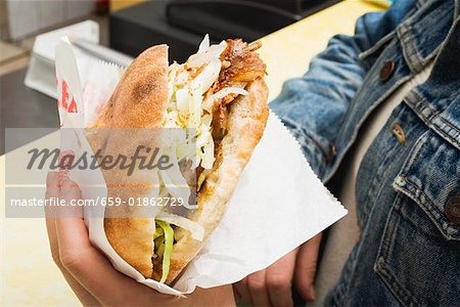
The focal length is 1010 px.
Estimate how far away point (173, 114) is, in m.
0.683
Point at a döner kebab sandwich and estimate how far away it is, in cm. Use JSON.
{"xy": [219, 146], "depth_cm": 70.9}
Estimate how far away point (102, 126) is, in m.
0.686
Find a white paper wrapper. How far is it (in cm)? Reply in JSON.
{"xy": [253, 206], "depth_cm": 72.3}
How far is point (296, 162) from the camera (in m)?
0.763
